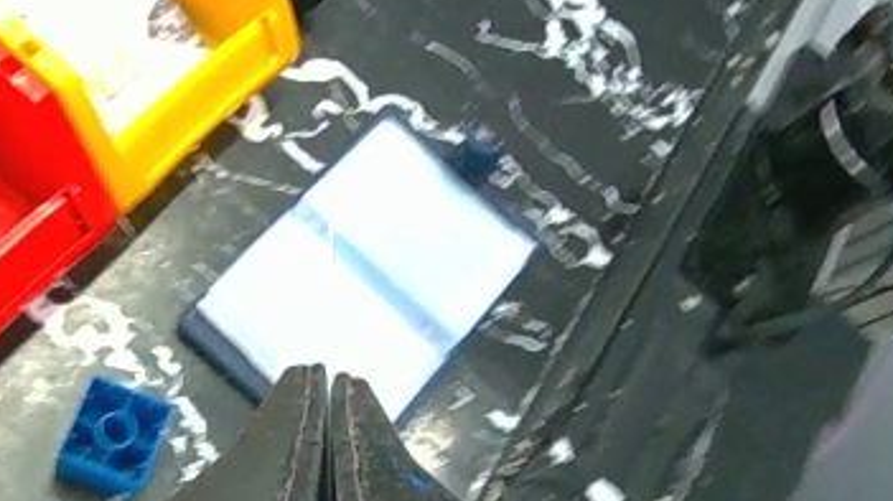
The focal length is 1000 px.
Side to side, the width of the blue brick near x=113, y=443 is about 3.2 cm.
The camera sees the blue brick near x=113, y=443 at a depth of 36.7 cm.
